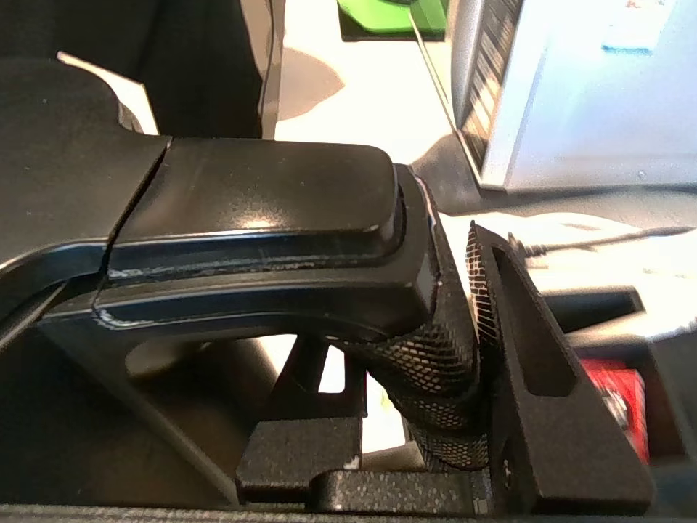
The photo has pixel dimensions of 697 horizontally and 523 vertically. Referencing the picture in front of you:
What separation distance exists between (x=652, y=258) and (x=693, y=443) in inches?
9.44

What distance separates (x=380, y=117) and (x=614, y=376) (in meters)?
0.512

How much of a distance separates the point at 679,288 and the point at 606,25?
258 millimetres

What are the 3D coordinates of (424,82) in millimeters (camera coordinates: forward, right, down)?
(755, 125, -291)

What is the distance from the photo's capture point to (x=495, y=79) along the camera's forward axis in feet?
1.385

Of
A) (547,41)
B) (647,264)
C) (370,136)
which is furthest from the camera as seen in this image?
(370,136)

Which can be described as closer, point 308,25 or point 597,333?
point 597,333

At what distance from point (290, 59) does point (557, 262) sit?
581mm

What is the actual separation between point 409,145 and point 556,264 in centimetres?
28.2

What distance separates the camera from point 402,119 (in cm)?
69.8

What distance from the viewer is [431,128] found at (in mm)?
675

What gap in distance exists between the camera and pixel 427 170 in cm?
54.8

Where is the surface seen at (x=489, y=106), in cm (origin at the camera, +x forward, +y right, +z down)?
(44.3, 13.7, -15.0)

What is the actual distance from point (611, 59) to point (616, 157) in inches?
4.48

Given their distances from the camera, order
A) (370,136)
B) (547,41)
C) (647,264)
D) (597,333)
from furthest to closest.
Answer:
(370,136), (647,264), (547,41), (597,333)

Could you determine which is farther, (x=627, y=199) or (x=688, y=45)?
(x=627, y=199)

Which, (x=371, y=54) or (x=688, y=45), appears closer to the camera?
(x=688, y=45)

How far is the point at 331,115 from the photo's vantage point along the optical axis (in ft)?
2.324

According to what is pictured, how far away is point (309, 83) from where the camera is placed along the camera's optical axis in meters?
0.766

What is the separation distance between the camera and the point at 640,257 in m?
0.463

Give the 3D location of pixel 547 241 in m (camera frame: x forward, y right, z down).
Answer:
(0.477, 0.209, -0.021)

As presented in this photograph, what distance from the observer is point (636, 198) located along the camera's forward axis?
518 millimetres

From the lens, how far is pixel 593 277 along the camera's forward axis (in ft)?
1.446
